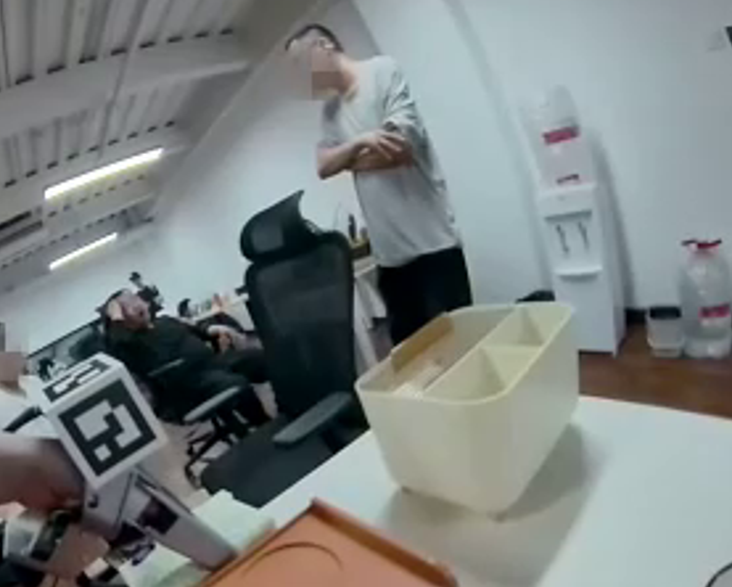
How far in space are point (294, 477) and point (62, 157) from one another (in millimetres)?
4189

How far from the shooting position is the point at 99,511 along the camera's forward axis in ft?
0.642

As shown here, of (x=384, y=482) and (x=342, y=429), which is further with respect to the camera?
(x=342, y=429)

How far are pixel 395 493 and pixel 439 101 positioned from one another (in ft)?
8.576

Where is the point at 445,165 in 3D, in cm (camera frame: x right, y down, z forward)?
(50.3, -80.1, 270.2)

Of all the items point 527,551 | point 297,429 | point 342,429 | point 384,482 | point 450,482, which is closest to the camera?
point 527,551

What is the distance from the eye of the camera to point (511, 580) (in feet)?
0.858

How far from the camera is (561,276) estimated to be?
2161 mm

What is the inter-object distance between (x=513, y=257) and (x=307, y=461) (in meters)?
1.983

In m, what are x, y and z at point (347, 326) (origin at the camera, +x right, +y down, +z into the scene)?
(-0.050, 0.090, 1.151)

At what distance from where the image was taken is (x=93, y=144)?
3594 mm

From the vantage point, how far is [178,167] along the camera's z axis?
468.3 cm

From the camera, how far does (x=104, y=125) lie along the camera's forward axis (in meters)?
3.416

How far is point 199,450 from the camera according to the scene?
7.232ft

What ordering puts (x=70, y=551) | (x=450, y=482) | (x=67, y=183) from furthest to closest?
(x=67, y=183), (x=450, y=482), (x=70, y=551)

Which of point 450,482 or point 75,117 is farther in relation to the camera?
point 75,117

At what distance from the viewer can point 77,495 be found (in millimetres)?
197

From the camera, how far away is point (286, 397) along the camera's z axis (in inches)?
51.97

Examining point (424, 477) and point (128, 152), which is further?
point (128, 152)

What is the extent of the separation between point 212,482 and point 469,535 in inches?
38.98

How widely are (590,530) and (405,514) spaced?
0.557 feet

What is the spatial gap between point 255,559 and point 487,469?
19.8 centimetres

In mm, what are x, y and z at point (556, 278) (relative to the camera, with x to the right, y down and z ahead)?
(982, -109, 2183)
